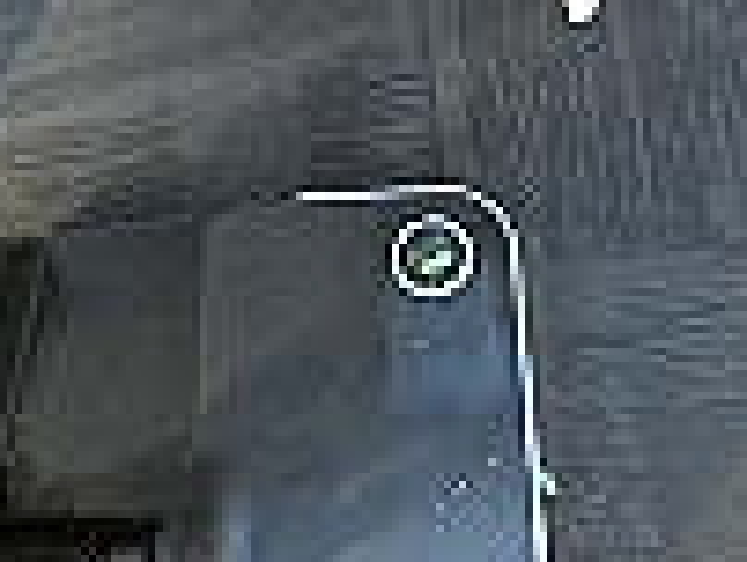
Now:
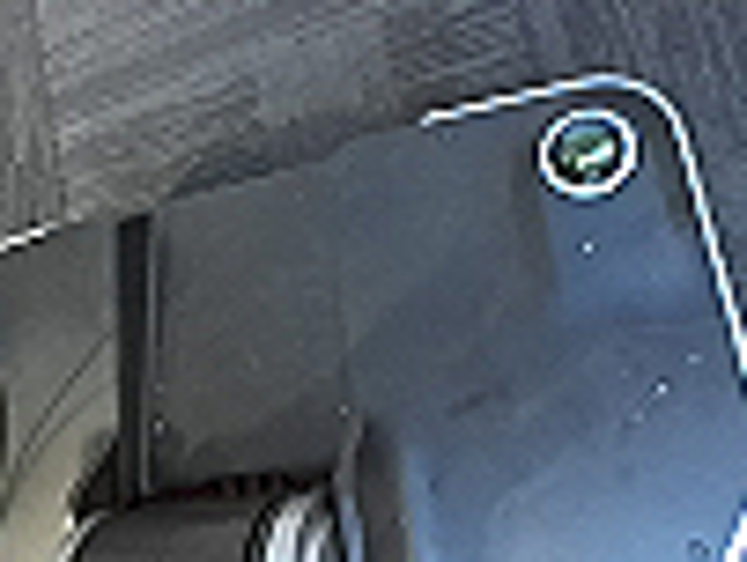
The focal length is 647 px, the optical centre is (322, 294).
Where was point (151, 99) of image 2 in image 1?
[73, 111]
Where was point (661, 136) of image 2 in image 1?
[497, 250]
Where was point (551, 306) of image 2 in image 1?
[381, 396]
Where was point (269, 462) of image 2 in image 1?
[112, 508]
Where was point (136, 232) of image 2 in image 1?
[24, 259]
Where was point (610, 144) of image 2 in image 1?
[451, 251]
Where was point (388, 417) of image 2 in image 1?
[223, 481]
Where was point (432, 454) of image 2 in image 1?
[258, 519]
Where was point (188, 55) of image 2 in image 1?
[116, 74]
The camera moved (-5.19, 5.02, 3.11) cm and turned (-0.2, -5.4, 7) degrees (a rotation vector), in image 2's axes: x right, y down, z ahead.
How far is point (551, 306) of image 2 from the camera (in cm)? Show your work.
Match in image 1: (381, 396)
Lens distortion: small
Without the rotation = (381, 396) rotated by (0.2, 5.4, -7) degrees = (455, 383)
Parallax in x = 455 - 551 = -96 px
Pixels from centre = 455 - 322 = 133 px
Depth = (focal length * move right - pixels from centre * move ahead) / parallax = (647 * (-5.19) - 133 * 3.11) / (-96) = (-3357.93 - 413.63) / (-96) = -3771.56 / (-96) = 39.3 cm
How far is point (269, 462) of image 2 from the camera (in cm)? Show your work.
Match in image 1: (112, 508)
Lens distortion: small
Without the rotation = (112, 508) rotated by (0.2, 5.4, -7) degrees = (204, 520)
Parallax in x = 204 - 269 = -65 px
Pixels from centre = 204 - 322 = -118 px
Depth = (focal length * move right - pixels from centre * move ahead) / parallax = (647 * (-5.19) - (-118) * 3.11) / (-65) = (-3357.93 - (-366.98)) / (-65) = -2990.95 / (-65) = 46.0 cm
